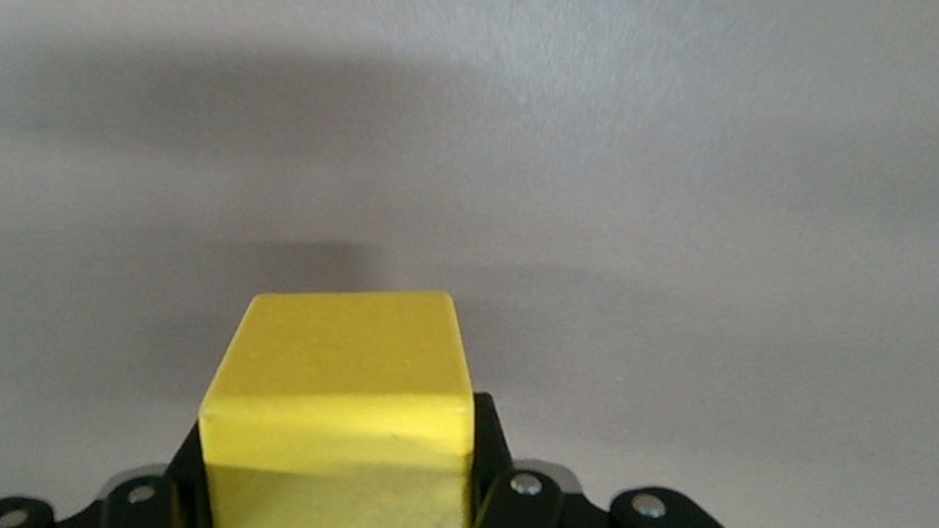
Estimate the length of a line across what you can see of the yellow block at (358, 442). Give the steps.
Physical size ≈ 5.0 cm
Endpoints: (203, 442), (472, 442)
Size in the image = 472 − 203 = 269 px
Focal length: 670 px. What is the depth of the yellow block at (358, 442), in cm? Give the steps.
Distance from the camera = focal length × physical size ÷ size in the image = 670 × 5.0 ÷ 269 = 12.5 cm
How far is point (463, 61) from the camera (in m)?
0.207
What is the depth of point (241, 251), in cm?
21.9
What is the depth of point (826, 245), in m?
0.216
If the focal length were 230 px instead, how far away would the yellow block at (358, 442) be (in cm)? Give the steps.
Distance from the camera = focal length × physical size ÷ size in the image = 230 × 5.0 ÷ 269 = 4.3 cm
